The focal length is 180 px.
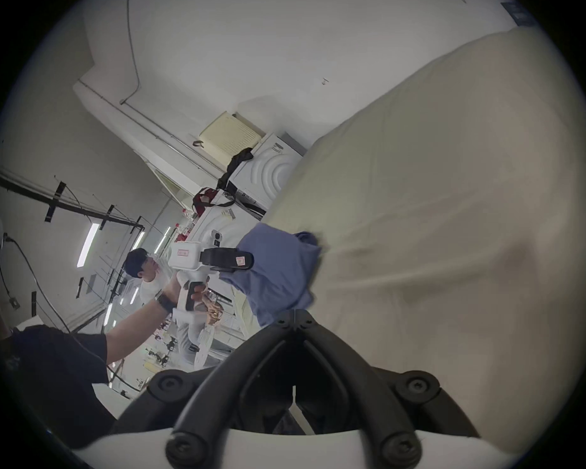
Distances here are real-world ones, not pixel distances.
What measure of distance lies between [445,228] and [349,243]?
0.149 metres

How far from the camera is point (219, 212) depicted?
3.598 ft

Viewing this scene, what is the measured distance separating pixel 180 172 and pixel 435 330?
91.58 inches

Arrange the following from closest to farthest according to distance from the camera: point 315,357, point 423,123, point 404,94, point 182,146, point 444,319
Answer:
1. point 315,357
2. point 444,319
3. point 423,123
4. point 404,94
5. point 182,146

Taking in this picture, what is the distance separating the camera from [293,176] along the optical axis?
3.443ft

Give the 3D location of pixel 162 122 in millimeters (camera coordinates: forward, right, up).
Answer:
(1602, -1669, 1417)

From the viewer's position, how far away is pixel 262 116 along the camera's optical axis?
1333mm

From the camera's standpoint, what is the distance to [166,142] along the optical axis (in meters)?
1.653

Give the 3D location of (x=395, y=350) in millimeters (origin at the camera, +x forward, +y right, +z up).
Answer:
(121, 91, -103)

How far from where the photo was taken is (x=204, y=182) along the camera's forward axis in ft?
6.139

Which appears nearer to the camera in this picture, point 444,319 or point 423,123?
point 444,319

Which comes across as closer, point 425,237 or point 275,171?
point 425,237

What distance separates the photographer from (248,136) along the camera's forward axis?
4.622ft

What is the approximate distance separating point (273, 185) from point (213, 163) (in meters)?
1.152

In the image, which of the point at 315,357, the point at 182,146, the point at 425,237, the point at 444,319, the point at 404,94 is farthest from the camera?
the point at 182,146

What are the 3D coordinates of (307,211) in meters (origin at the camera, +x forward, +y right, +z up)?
(0.507, 0.040, 0.064)

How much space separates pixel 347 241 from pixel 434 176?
6.54 inches

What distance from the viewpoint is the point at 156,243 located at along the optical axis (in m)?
4.602

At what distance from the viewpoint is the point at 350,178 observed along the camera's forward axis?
393 mm

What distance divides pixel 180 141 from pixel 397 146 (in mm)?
2347

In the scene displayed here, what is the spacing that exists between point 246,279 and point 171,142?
2.299m

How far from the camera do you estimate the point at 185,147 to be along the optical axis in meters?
1.765

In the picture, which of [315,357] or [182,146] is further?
[182,146]
